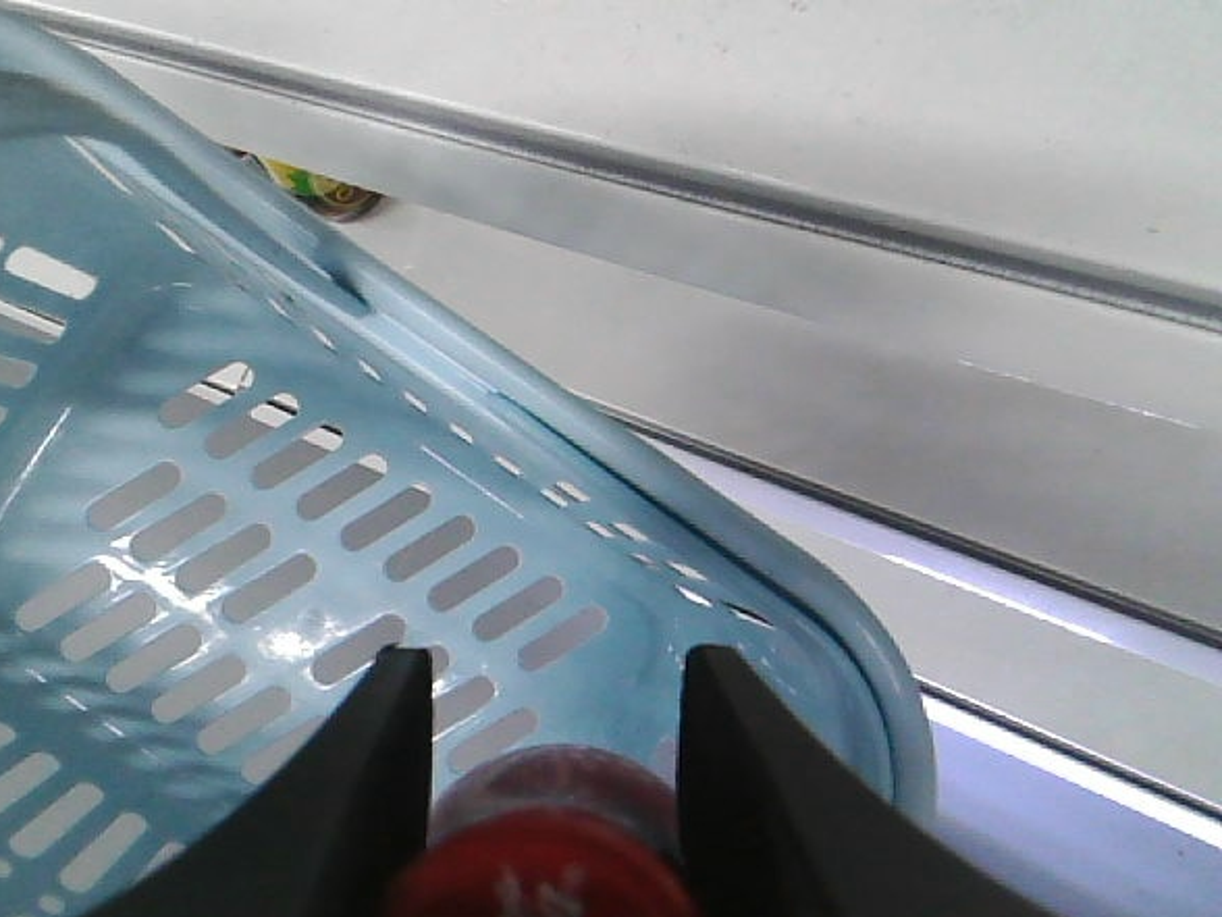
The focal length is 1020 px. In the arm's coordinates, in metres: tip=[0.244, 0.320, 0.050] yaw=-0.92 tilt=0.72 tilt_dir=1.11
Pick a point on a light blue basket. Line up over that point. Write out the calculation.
Light blue basket: at (208, 462)
Spot straight below the gripper: (557, 722)
Error right in the picture ≈ -0.167 m
Error up in the picture ≈ 0.081 m
Picture right, in the arm's axes = (cos(yaw), sin(yaw)) = (cos(-0.92), sin(-0.92)) = (0.606, -0.796)
Picture up, in the arm's axes = (-sin(yaw), cos(yaw)) = (0.796, 0.606)
Move = error right × picture right + error up × picture up = -0.167 × (0.606, -0.796) + 0.081 × (0.796, 0.606) = (-0.037, 0.182) m
New position = tip + move = (0.244, 0.320) + (-0.037, 0.182) = (0.207, 0.502) m
Distance to move = √((-0.037)² + 0.182²) = 0.186 m
Lined up to begin with (within 0.02 m)? 0.186 ≥ 0.02, so no
